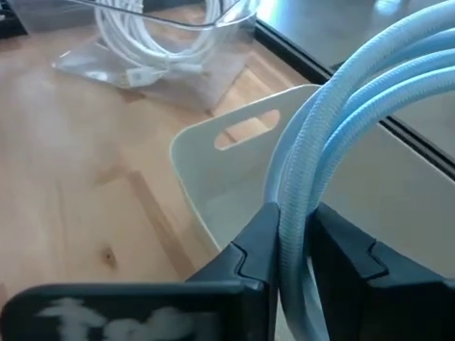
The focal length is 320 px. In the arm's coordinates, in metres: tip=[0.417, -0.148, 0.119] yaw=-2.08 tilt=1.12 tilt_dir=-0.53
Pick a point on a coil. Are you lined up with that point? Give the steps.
Coil: pixel (416, 82)
Spot straight below the gripper: (300, 220)
Error right in the image ≈ 0.031 m
Error up in the image ≈ 0.020 m
Image right, in the arm's axes = (cos(yaw), sin(yaw)) = (cos(-2.08), sin(-2.08)) = (-0.487, -0.873)
Image up, in the arm's axes = (-sin(yaw), cos(yaw)) = (0.873, -0.487)
Move = error right × image right + error up × image up = 0.031 × (-0.487, -0.873) + 0.020 × (0.873, -0.487) = (0.002, -0.037) m
Target = tip + move = (0.417, -0.148) + (0.002, -0.037) = (0.419, -0.185) m
Distance to move = √(0.002² + (-0.037)²) = 0.037 m
Lined up (within 0.02 m)? 0.037 ≥ 0.02, so no
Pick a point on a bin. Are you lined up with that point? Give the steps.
Bin: pixel (244, 182)
Spot straight below the gripper: (300, 220)
Error right in the image ≈ -0.029 m
Error up in the image ≈ 0.113 m
Image right, in the arm's axes = (cos(yaw), sin(yaw)) = (cos(-2.08), sin(-2.08)) = (-0.487, -0.873)
Image up, in the arm's axes = (-sin(yaw), cos(yaw)) = (0.873, -0.487)
Move = error right × image right + error up × image up = -0.029 × (-0.487, -0.873) + 0.113 × (0.873, -0.487) = (0.113, -0.030) m
Target = tip + move = (0.417, -0.148) + (0.113, -0.030) = (0.530, -0.178) m
Distance to move = √(0.113² + (-0.030)²) = 0.117 m
Lined up (within 0.02 m)? 0.117 ≥ 0.02, so no
